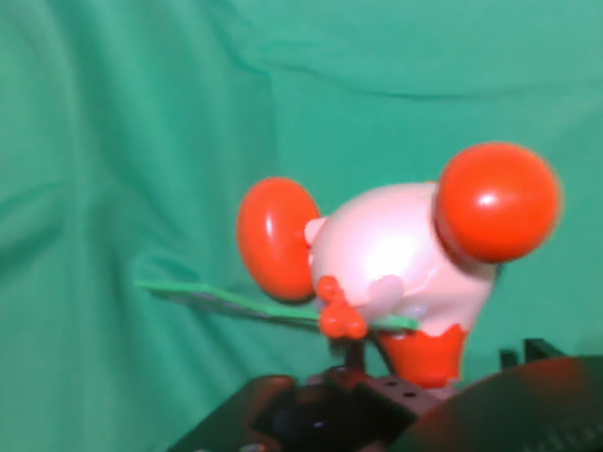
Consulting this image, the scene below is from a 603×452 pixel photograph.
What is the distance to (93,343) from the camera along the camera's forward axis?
0.808 feet

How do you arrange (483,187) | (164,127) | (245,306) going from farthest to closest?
(164,127), (245,306), (483,187)

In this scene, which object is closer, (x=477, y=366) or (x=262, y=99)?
(x=477, y=366)

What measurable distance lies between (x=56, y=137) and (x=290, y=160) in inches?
4.00

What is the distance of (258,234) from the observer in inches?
8.31

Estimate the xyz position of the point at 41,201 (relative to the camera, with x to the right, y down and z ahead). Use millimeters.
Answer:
(-111, -11, 256)

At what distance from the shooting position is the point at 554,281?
241mm

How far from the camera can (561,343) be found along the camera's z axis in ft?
0.778

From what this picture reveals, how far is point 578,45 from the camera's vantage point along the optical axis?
0.838 feet

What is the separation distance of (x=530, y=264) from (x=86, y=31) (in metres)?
0.221

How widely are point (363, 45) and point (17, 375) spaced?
204mm

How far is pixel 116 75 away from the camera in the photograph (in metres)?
0.262

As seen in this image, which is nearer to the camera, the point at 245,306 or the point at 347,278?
the point at 347,278

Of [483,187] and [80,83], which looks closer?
[483,187]

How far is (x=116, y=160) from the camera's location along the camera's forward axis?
0.255 m

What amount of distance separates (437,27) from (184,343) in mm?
179

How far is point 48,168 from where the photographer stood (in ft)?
0.848

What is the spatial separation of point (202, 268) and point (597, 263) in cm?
17.1

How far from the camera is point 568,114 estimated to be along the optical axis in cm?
25.1

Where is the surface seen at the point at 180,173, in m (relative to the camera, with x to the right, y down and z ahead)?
(-0.052, -0.023, 0.254)

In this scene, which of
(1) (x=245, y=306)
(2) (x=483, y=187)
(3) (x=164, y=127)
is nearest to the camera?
(2) (x=483, y=187)

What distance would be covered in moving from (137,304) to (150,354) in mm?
22

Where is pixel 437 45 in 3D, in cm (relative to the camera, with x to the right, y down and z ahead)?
(6.2, -8.3, 25.9)
